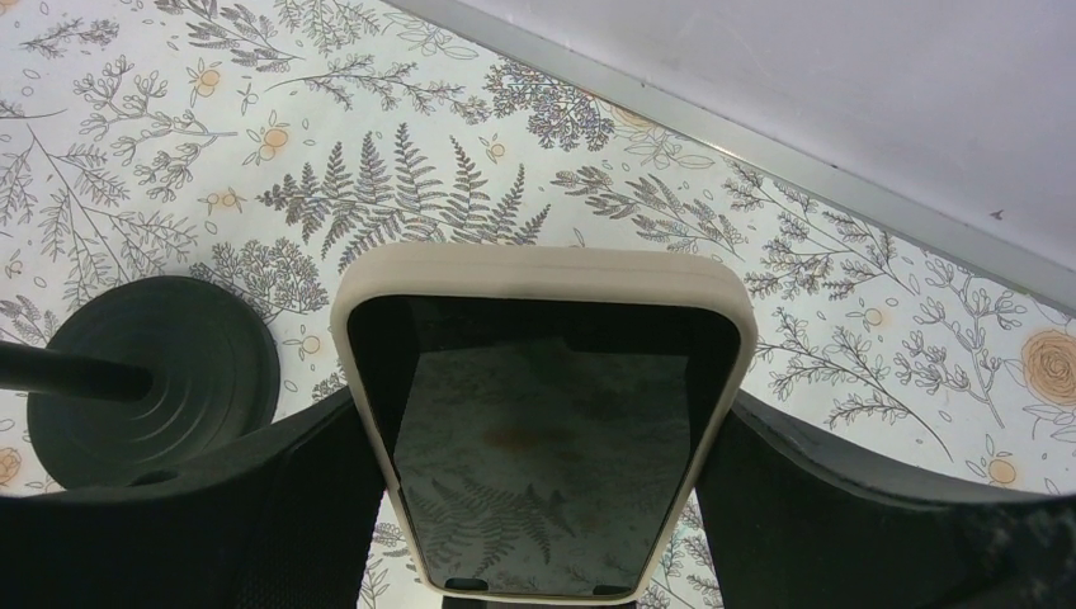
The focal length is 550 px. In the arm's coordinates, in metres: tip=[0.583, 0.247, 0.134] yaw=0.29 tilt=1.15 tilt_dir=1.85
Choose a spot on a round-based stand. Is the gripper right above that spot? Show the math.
Round-based stand: pixel (166, 324)
Going straight down, the gripper lands at: (540, 378)
Gap right in the image ≈ -0.177 m
Gap up in the image ≈ 0.042 m
Image right, in the arm's axes = (cos(yaw), sin(yaw)) = (cos(0.29), sin(0.29)) = (0.958, 0.286)
Image up, in the arm's axes = (-sin(yaw), cos(yaw)) = (-0.286, 0.958)
Move = gap right * image right + gap up * image up = -0.177 * (0.958, 0.286) + 0.042 * (-0.286, 0.958) = (-0.182, -0.010) m
Goal = tip + move = (0.583, 0.247) + (-0.182, -0.010) = (0.401, 0.237) m
Length of the move = sqrt((-0.182)^2 + (-0.010)^2) = 0.182 m
Lined up (within 0.02 m)? 0.182 >= 0.02, so no
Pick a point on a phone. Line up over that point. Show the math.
Phone: pixel (543, 360)
Going straight down, the gripper lands at: (540, 378)
Gap right in the image ≈ 0.000 m
Gap up in the image ≈ -0.005 m (measured parallel to the ground, though from here the point appears above the landing spot)
Image right, in the arm's axes = (cos(yaw), sin(yaw)) = (cos(0.29), sin(0.29)) = (0.958, 0.286)
Image up, in the arm's axes = (-sin(yaw), cos(yaw)) = (-0.286, 0.958)
Move = gap right * image right + gap up * image up = 0.000 * (0.958, 0.286) + (-0.005) * (-0.286, 0.958) = (0.001, -0.005) m
Goal = tip + move = (0.583, 0.247) + (0.001, -0.005) = (0.584, 0.242) m
Length of the move = sqrt(0.001^2 + (-0.005)^2) = 0.005 m
Lined up before the move (within 0.02 m)? 0.005 < 0.02, so yes
